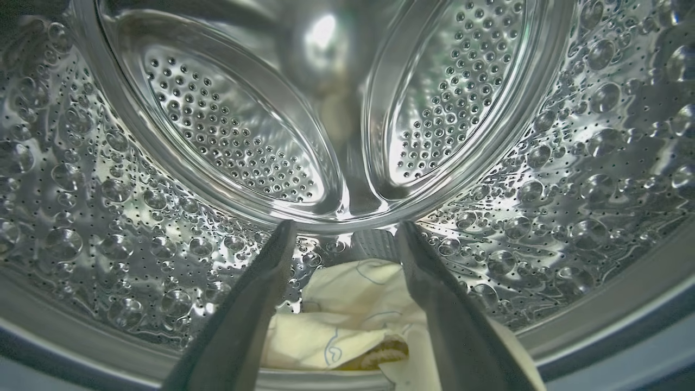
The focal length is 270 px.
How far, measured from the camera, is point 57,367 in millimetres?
110
